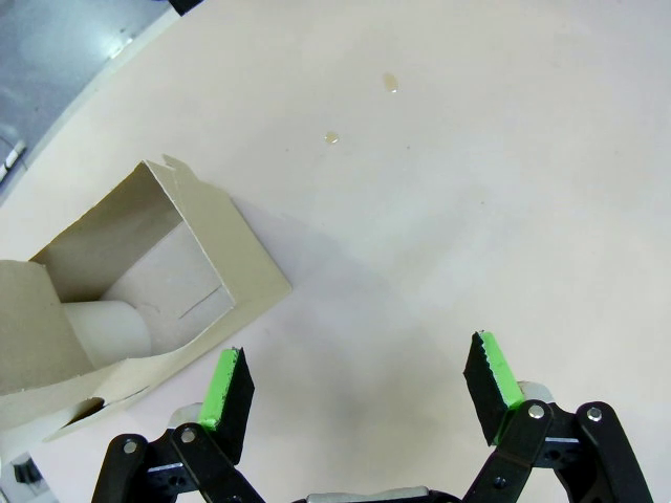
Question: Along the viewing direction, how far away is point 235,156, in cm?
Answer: 25.6

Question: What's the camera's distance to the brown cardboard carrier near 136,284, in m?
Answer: 0.264

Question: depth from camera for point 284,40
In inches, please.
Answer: 10.0

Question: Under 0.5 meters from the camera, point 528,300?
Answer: yes

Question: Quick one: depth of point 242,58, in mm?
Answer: 259

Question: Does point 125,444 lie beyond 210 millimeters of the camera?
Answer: no

